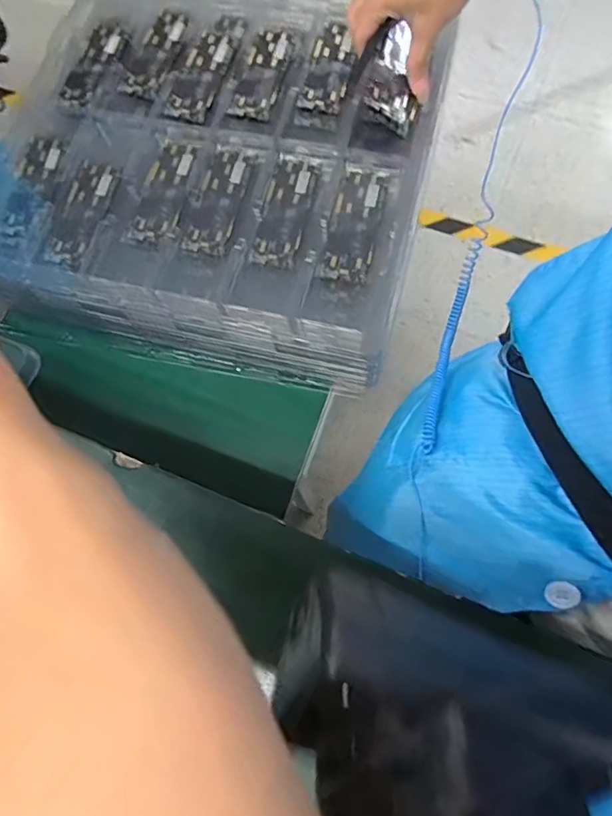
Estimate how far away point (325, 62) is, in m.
0.54
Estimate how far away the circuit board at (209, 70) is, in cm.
56.1
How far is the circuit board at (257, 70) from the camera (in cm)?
55.2
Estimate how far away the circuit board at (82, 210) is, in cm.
52.1
